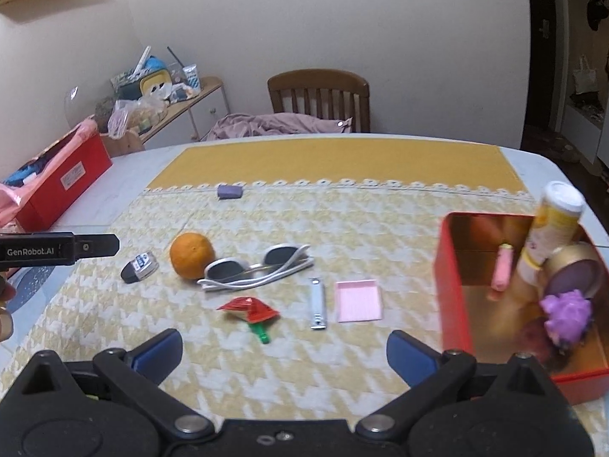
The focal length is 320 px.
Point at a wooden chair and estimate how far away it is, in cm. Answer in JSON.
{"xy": [320, 95], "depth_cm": 111.0}
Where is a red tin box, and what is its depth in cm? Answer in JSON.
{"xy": [454, 291], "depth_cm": 22.4}
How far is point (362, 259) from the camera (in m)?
0.35
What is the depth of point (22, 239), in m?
0.15
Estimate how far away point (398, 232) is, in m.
0.37
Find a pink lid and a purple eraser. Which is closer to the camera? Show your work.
Pink lid: pixel (358, 300), depth ≈ 30.3 cm
Purple eraser: pixel (230, 190), depth ≈ 48.3 cm
Depths: 30.3 < 48.3
Closer to the camera: pink lid
